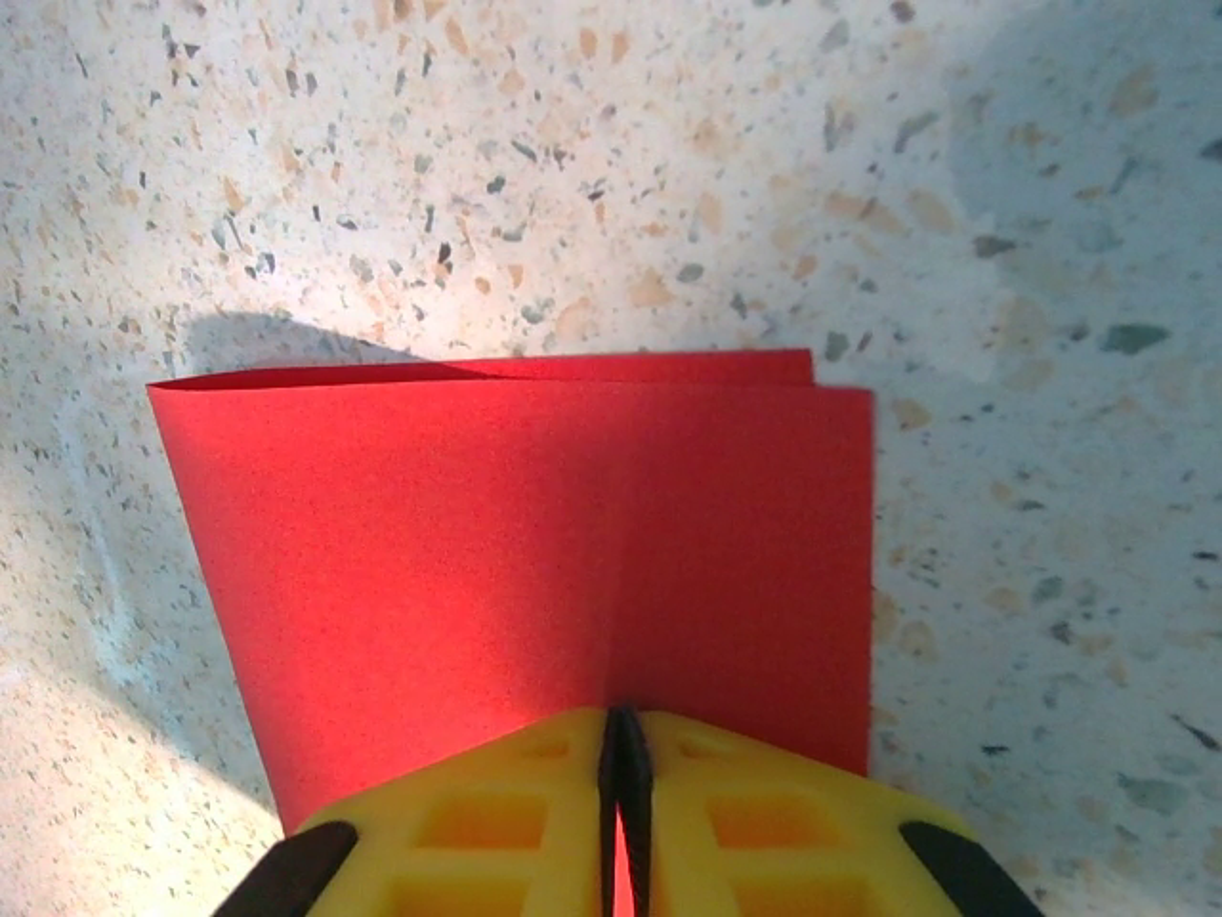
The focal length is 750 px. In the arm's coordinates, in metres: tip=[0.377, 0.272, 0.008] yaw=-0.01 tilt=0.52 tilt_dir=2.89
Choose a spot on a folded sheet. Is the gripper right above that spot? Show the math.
Folded sheet: pixel (516, 554)
Where the gripper would land: (625, 742)
Offset right in the picture ≈ -0.013 m
Offset up in the picture ≈ 0.024 m
Picture right, in the arm's axes = (cos(yaw), sin(yaw)) = (cos(-0.01), sin(-0.01)) = (1.000, -0.010)
Picture up, in the arm's axes = (-sin(yaw), cos(yaw)) = (0.010, 1.000)
Move = offset right × picture right + offset up × picture up = -0.013 × (1.000, -0.010) + 0.024 × (0.010, 1.000) = (-0.013, 0.024) m
New position = tip + move = (0.377, 0.272) + (-0.013, 0.024) = (0.364, 0.296) m
Length of the move = √((-0.013)² + 0.024²) = 0.027 m
Lined up (within 0.02 m)? 0.027 ≥ 0.02, so no
